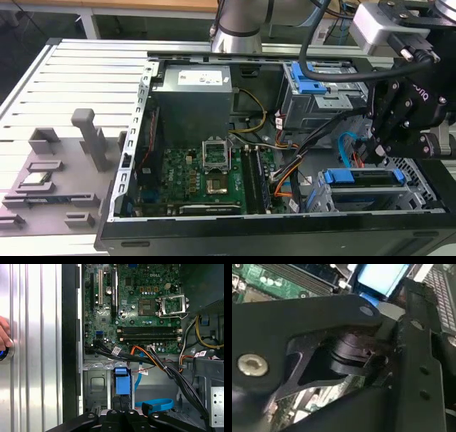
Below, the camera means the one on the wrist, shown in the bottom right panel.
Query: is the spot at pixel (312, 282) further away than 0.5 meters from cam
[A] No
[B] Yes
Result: [A]
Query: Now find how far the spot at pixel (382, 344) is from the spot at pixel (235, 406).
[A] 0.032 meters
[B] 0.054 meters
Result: [B]
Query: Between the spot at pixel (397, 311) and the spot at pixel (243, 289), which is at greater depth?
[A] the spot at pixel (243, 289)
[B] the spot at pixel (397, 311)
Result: [A]
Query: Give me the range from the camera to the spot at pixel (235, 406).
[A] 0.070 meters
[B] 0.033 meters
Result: [A]
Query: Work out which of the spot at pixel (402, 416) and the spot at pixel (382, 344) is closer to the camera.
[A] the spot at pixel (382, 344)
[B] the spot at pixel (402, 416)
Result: [B]
